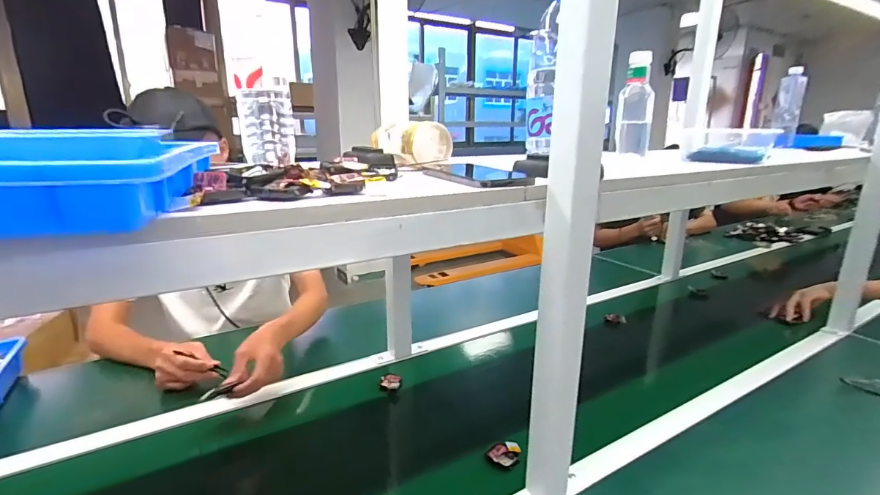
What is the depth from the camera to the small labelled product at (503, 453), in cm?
66.6
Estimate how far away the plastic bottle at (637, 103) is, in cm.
88.6
